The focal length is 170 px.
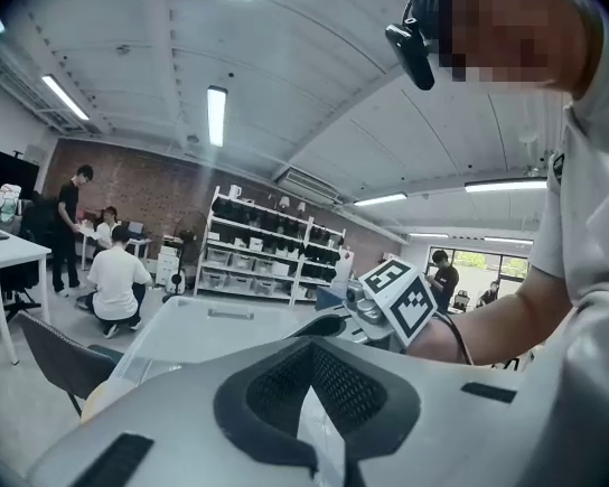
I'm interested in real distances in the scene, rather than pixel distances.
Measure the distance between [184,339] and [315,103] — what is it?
7.941ft

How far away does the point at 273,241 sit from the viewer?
3.426m

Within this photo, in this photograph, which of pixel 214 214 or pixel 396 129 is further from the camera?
pixel 214 214

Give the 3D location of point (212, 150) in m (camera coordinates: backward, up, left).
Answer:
(-3.168, 2.019, 1.983)

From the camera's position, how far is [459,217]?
3.326m

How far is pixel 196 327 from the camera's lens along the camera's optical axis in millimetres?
510

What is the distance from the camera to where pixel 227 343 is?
550mm

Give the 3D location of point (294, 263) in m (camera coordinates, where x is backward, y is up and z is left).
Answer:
(-3.806, -0.457, 0.217)

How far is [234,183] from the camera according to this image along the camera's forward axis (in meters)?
3.623

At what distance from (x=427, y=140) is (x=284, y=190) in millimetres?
3125

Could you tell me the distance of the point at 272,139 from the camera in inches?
102.46

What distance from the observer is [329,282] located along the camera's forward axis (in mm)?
4047

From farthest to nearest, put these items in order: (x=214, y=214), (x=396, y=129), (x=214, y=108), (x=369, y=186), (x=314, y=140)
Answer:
1. (x=369, y=186)
2. (x=214, y=214)
3. (x=314, y=140)
4. (x=396, y=129)
5. (x=214, y=108)

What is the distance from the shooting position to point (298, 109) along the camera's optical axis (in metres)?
1.845

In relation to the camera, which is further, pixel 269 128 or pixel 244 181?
pixel 244 181

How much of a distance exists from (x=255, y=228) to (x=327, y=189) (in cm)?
177.9

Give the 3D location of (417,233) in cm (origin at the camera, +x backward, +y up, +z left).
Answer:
(-477.0, 34.8, -354.9)

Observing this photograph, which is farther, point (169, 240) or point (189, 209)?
point (189, 209)

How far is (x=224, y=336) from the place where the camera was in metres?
0.549

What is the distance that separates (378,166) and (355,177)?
649 mm

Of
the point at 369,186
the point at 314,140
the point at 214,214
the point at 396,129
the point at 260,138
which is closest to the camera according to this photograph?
the point at 396,129

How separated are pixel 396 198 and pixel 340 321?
10.405ft

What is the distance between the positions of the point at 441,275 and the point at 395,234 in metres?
3.595
